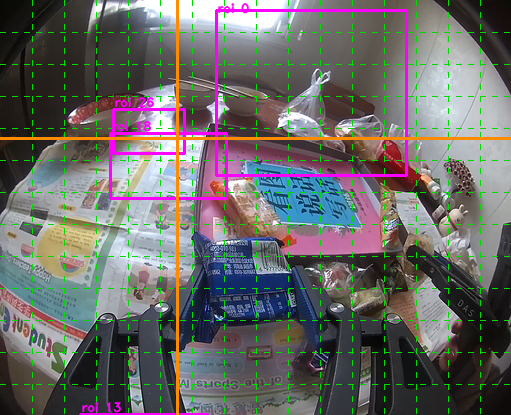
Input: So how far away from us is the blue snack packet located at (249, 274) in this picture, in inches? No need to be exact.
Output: 4
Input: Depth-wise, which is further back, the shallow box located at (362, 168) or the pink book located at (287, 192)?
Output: shallow box
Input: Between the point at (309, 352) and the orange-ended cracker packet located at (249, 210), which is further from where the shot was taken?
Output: orange-ended cracker packet located at (249, 210)
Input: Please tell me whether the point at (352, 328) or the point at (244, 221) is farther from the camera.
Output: point at (244, 221)
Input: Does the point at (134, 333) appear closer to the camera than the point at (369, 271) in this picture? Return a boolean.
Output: true
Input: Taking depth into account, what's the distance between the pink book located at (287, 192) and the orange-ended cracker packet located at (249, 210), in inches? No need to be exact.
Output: 4
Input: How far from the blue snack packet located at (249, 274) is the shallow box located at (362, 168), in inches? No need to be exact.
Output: 14
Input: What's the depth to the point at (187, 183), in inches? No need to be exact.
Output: 9
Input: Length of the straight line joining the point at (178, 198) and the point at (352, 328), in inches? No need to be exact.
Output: 8
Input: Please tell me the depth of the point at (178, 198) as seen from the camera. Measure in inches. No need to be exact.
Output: 9
